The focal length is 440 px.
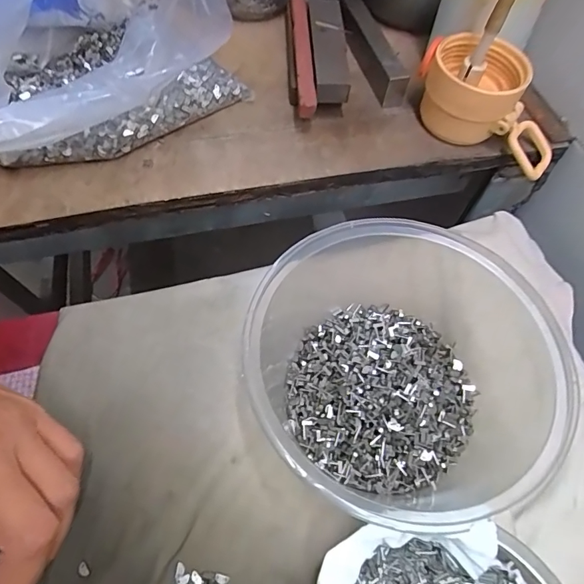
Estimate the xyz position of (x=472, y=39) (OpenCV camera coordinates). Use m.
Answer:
(0.125, -0.175, 0.308)

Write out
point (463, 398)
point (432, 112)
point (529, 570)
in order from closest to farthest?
point (529, 570), point (463, 398), point (432, 112)

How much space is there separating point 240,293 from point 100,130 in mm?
142

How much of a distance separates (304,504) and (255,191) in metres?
0.193

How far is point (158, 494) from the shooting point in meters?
0.221

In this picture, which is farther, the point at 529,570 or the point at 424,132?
the point at 424,132

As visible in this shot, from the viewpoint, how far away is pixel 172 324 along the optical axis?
0.275 metres

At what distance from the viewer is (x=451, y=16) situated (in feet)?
1.129

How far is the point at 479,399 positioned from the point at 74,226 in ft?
0.867

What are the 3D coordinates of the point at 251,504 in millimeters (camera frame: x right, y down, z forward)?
(-20, 106, 223)

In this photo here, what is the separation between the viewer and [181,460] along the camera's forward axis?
23.1cm

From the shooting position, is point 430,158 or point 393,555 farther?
point 430,158

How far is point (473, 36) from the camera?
0.306 m

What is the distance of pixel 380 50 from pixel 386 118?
1.96 inches

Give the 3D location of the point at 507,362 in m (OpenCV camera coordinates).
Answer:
(0.109, 0.036, 0.224)

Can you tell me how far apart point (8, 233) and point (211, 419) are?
174 millimetres

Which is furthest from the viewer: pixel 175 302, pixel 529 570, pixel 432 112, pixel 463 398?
pixel 432 112

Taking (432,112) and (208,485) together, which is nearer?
(208,485)

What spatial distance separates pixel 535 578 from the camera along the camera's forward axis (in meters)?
0.198

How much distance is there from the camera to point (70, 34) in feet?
1.101

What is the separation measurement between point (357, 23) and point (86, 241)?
0.895 feet

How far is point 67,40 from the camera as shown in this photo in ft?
1.108

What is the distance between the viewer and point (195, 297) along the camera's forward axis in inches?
11.44
